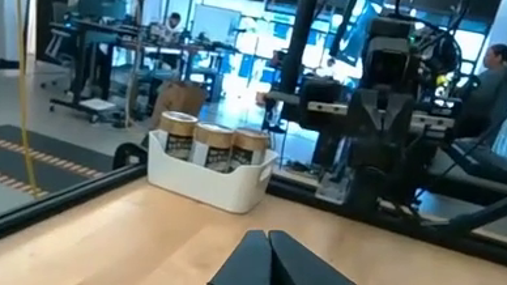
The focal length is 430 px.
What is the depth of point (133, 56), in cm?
445.5
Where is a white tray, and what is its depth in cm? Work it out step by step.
Pixel: (230, 191)
Edge pixels: (148, 163), (267, 183)
Size in pixels = sqrt((267 - 148)**2 + (183 - 163)**2) = 121 px
Physical size ~ 19.3 cm
Distance = focal length * physical size / size in pixels = 430 * 19.3 / 121 = 68.6 cm
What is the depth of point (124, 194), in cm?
63.6
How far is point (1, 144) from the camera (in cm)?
312.1
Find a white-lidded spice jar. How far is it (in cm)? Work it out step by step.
Pixel: (213, 136)
Edge pixels: (208, 168), (216, 124)
Size in pixels = sqrt((216 - 208)**2 + (168 - 124)**2) = 45 px
Physical size ~ 6.8 cm
Distance = focal length * physical size / size in pixels = 430 * 6.8 / 45 = 65.0 cm
